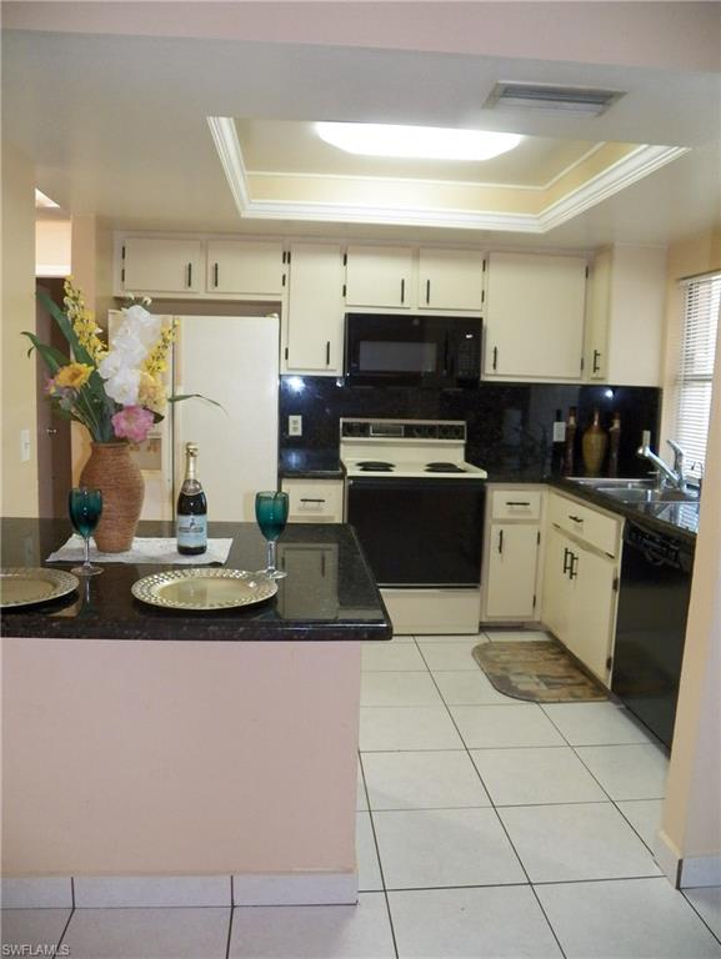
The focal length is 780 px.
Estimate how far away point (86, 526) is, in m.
1.933
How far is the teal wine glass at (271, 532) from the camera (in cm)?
194.7
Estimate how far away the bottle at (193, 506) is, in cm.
221.3
